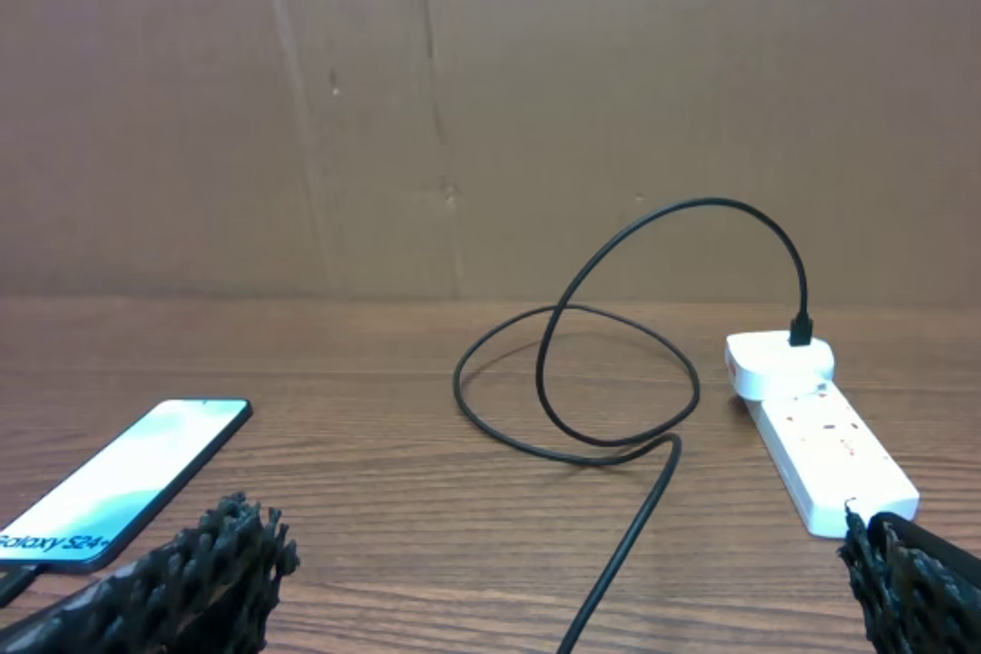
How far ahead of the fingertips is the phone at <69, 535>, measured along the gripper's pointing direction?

0.180 metres

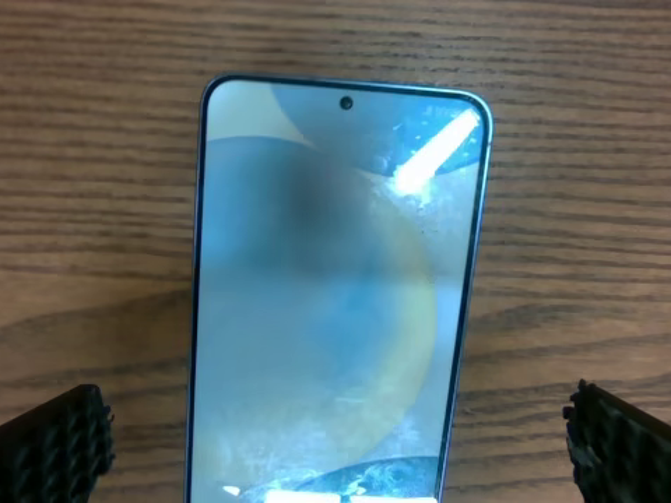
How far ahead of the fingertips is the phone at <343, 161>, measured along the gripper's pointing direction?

0.045 metres

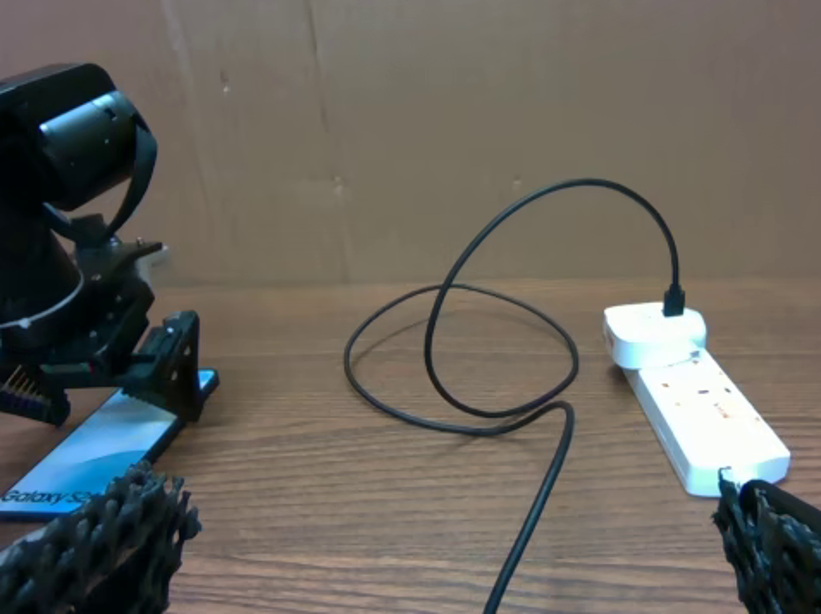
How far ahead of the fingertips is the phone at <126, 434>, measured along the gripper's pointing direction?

0.248 metres

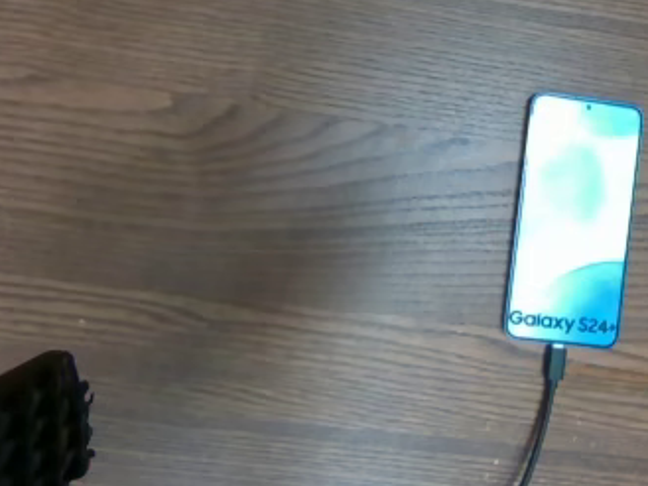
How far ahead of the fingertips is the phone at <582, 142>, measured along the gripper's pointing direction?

0.306 metres

